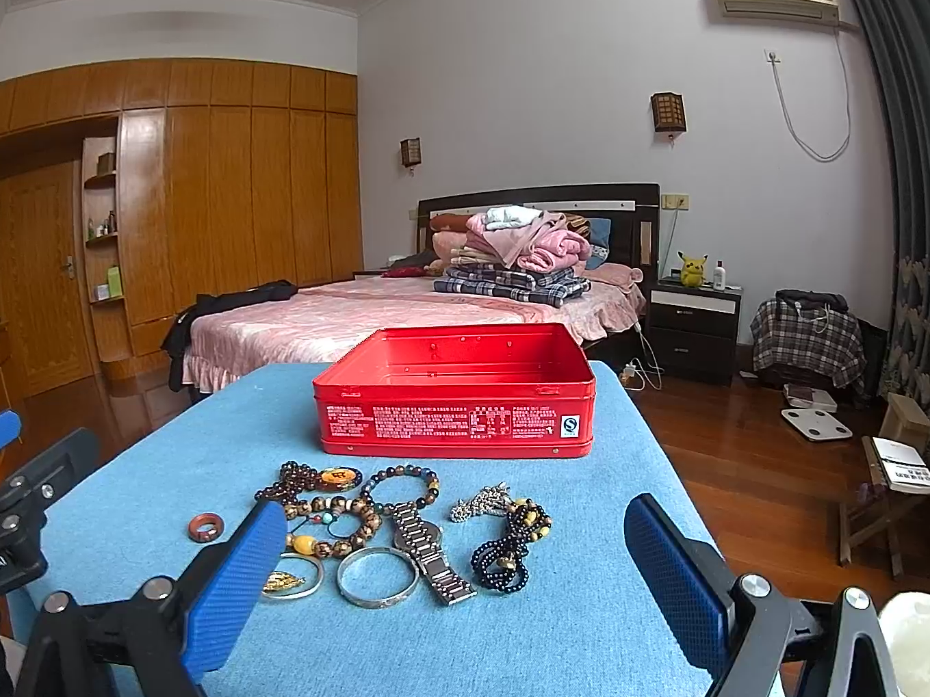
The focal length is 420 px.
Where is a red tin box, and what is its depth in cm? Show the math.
Location: (455, 391)
Edges: (313, 390), (595, 390)
Size in the image = 595 - 313 = 282 px
Actual size ≈ 23.8 cm
Distance from the camera = focal length · actual size / size in the image = 420 · 23.8 / 282 = 35.4 cm
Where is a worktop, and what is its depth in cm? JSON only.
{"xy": [386, 665], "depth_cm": 16.5}
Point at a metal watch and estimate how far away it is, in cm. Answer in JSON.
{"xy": [429, 544], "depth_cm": 24.4}
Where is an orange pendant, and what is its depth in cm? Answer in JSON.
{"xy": [340, 476], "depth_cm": 32.7}
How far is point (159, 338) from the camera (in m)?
2.63
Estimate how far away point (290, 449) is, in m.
0.38
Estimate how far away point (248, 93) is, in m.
2.64
